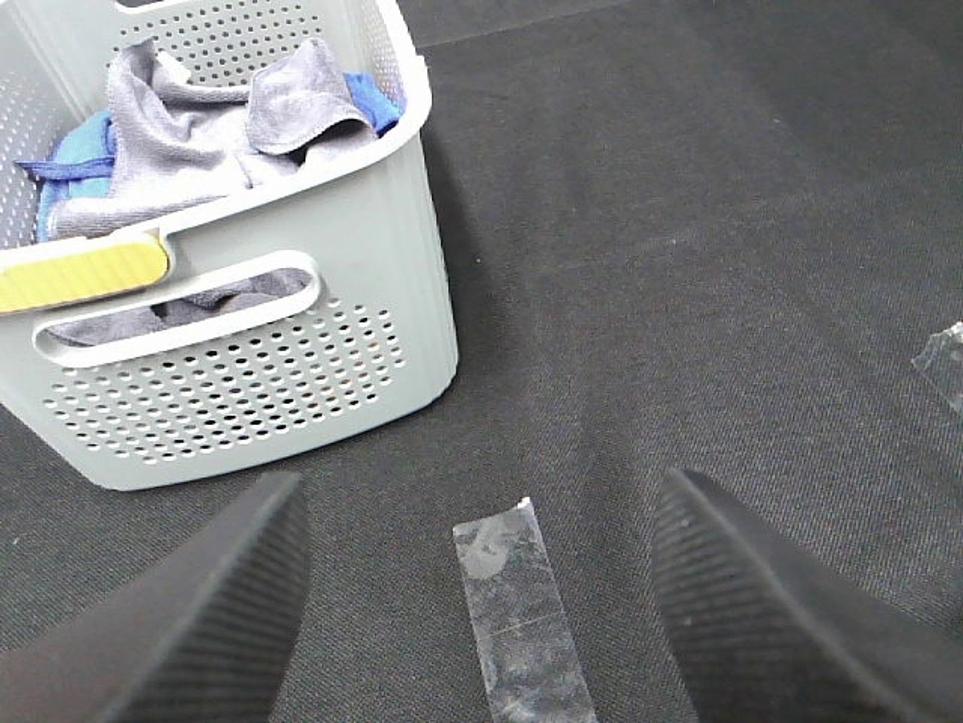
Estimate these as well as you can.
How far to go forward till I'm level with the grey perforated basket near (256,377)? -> Roughly 23.6 cm.
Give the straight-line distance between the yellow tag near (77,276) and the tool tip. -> The fingertips are 23.5 cm from the yellow tag near (77,276).
